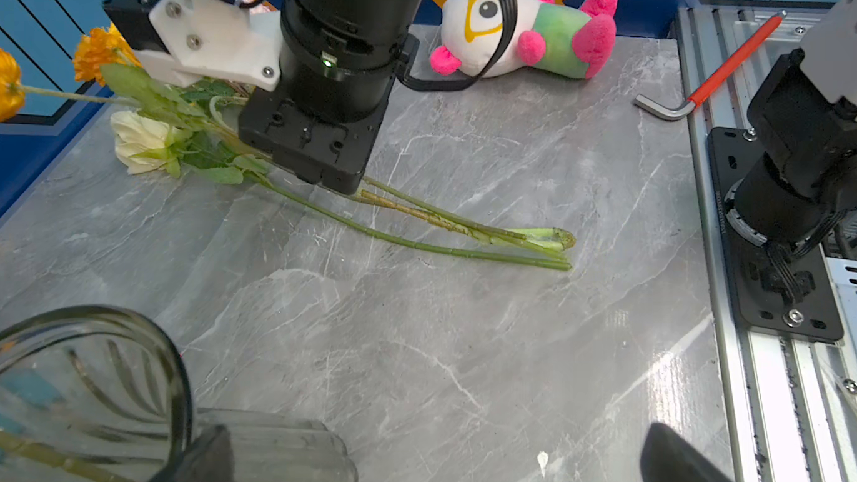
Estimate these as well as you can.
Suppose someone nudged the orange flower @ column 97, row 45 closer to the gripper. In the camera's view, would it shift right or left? Right
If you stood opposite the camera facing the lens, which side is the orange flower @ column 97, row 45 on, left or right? Right
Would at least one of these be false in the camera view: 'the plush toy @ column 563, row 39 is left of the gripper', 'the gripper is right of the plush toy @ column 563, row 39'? Yes
